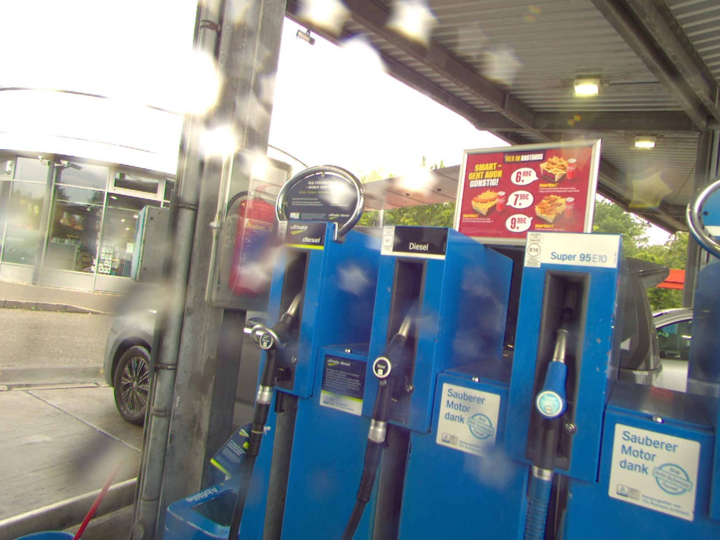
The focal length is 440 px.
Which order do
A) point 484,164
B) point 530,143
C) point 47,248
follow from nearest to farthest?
point 484,164 < point 530,143 < point 47,248

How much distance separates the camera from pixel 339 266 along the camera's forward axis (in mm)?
1345

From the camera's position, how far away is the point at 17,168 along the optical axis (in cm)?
1406

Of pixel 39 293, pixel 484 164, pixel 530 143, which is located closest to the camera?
pixel 484 164

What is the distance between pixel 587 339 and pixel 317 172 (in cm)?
156

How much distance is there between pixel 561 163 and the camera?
3.92 ft

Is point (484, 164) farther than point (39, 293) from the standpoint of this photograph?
No

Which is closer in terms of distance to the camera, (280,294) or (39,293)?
(280,294)

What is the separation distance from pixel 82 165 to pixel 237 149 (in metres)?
14.6

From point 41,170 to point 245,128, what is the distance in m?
17.6

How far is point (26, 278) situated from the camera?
1361 centimetres

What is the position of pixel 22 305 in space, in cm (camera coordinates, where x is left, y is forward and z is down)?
(692, 952, 72)

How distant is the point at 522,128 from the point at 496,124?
11 cm

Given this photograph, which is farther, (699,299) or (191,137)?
(191,137)

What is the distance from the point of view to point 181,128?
2.22 meters

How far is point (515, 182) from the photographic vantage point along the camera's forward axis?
1274 mm

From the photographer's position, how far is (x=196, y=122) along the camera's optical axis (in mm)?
2043

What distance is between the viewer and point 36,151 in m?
13.3

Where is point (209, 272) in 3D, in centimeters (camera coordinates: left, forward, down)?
(58, 177, 1)

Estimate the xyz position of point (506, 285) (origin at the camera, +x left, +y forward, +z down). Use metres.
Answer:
(-0.51, 1.52, 0.05)

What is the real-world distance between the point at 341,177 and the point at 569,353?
4.91 feet

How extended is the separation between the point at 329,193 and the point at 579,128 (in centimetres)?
77

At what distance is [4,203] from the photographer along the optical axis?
1505 cm
